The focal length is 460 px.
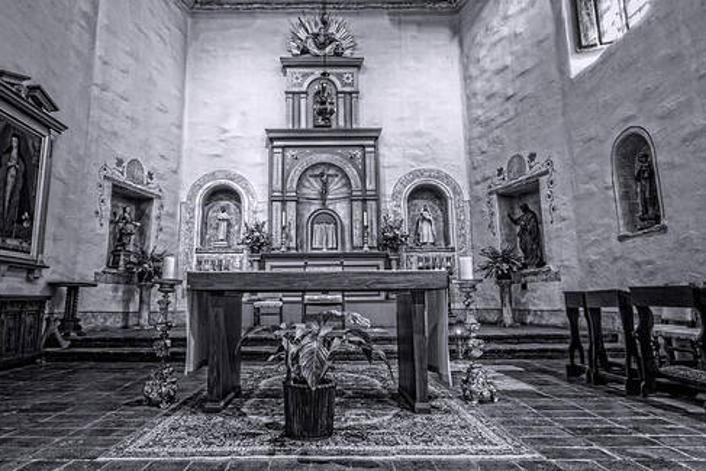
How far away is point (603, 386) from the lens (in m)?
4.42

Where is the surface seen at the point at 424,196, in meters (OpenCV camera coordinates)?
(1.57, -0.89, 10.44)

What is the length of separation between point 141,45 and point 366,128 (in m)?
4.81

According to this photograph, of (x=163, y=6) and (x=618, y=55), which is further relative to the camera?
(x=163, y=6)

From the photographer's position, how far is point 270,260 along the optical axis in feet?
28.8

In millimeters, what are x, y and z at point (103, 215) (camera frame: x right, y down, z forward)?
(-4231, -346, 7607)

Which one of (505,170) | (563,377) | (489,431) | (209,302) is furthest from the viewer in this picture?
(505,170)

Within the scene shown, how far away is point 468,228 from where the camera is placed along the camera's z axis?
10015 millimetres

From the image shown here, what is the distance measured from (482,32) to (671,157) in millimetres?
5358

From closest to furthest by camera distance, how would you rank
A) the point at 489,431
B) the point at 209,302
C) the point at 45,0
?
the point at 489,431 → the point at 209,302 → the point at 45,0

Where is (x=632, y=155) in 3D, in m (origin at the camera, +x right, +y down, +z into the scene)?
(3.90, -1.13, 6.69)

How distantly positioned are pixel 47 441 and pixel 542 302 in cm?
739

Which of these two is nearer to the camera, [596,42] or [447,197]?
[596,42]

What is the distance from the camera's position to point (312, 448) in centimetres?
256

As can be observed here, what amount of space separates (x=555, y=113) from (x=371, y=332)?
479 centimetres

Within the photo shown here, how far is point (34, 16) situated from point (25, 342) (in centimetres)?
429

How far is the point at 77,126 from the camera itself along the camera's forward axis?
703 centimetres

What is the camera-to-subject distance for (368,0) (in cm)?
1084

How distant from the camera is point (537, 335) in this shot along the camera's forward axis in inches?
268

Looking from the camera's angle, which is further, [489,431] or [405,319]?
[405,319]

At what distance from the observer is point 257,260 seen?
887cm

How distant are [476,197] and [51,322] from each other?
7986 mm

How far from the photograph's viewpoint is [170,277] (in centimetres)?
331
